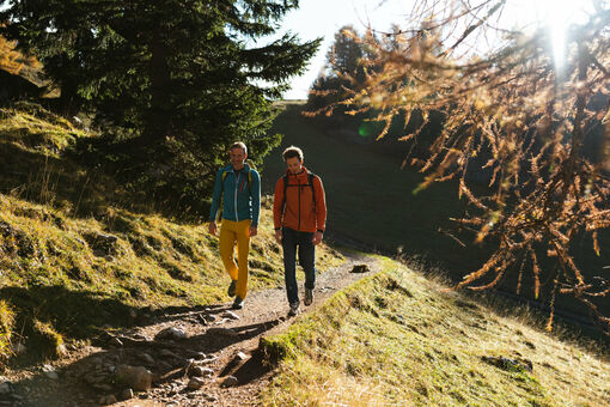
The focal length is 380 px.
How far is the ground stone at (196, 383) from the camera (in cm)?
356.6
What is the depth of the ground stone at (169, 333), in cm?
449.8
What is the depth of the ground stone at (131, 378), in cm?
342.6
